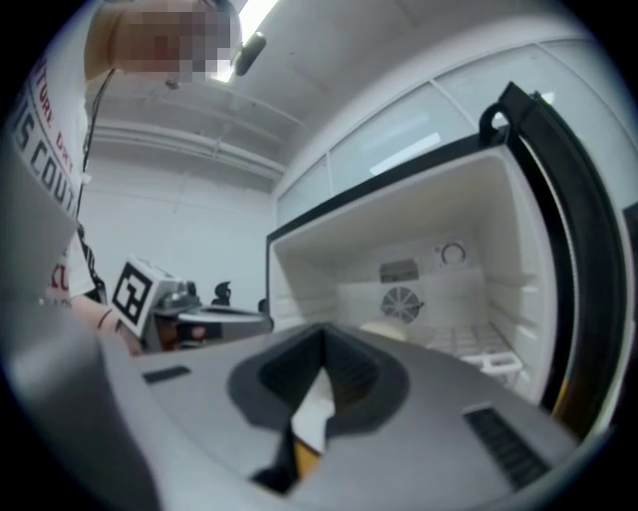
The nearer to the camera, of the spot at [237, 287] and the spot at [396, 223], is the spot at [396, 223].
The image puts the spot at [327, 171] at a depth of 1.29 m.
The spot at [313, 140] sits 1.53 m from the camera.
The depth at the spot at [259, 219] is 1.93 m.
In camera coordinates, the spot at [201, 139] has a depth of 1.18 m.
